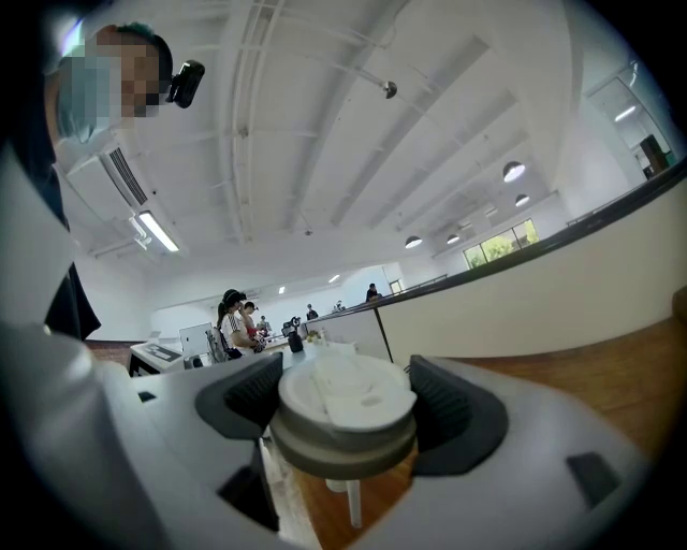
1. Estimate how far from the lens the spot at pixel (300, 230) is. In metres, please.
about 4.421 metres
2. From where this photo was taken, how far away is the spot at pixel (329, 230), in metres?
about 4.784 metres
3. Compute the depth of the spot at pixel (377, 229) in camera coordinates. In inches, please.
about 216.8 inches
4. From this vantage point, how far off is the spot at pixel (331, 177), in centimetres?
about 316.8 centimetres
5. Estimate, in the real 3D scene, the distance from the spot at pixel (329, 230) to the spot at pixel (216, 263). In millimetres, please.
about 3203 millimetres
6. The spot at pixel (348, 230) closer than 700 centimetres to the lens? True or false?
true
